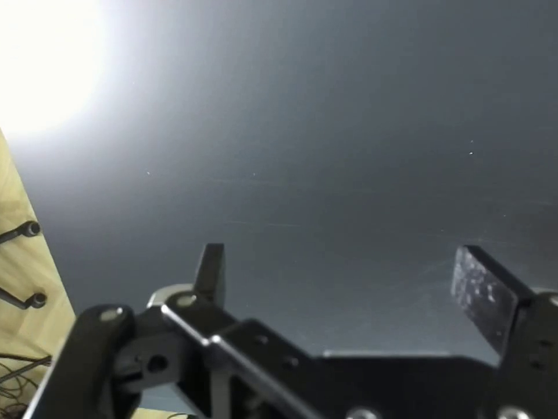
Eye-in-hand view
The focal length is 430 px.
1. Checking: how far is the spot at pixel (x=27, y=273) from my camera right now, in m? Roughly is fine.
1.74 m.
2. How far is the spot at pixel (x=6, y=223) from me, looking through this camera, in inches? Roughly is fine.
64 in.
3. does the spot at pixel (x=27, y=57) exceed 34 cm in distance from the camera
Yes.
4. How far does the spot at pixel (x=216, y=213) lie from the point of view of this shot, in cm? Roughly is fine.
56 cm.
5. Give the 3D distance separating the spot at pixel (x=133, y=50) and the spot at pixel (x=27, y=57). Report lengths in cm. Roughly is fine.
14 cm.
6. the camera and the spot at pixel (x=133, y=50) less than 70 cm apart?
Yes.
